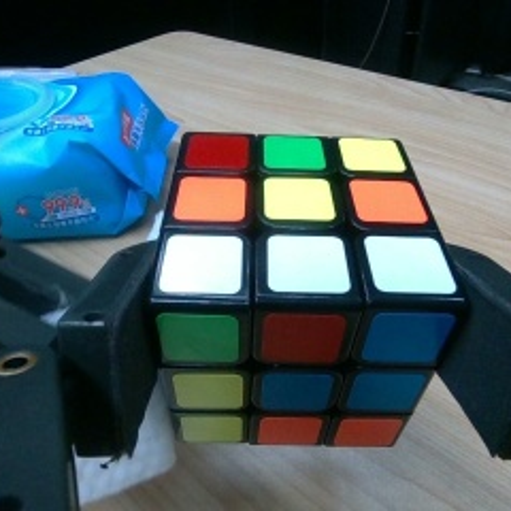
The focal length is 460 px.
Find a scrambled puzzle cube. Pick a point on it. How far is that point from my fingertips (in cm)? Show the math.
Where the fingertips would meet: at (284, 290), depth ≈ 11.2 cm
Scrambled puzzle cube: at (299, 288), depth ≈ 7.3 cm
Forward = object depth - fingertip depth = 7.3 - 11.2 = -3.9 cm
Right of the fingertips ≈ -0.1 cm
Down from the fingertips ≈ -0.3 cm
Total distance = sqrt(forward^2 + right^2 + down^2) = sqrt((-3.9)^2 + (-0.1)^2 + (-0.3)^2) = 3.9 cm
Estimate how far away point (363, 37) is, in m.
1.398
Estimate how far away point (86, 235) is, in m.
0.278
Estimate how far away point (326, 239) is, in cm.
8.0
